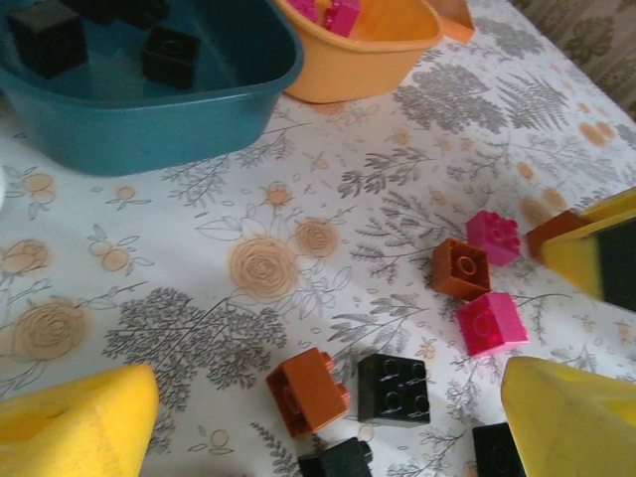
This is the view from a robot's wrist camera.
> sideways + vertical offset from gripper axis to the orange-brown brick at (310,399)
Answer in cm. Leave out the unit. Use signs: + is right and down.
[-0.7, 6.2]
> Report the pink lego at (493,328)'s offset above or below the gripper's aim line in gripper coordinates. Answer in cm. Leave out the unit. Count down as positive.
7.5
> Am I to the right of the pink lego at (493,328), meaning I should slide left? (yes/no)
no
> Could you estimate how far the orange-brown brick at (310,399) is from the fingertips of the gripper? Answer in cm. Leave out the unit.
7.9
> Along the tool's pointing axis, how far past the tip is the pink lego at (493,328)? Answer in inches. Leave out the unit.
4.4
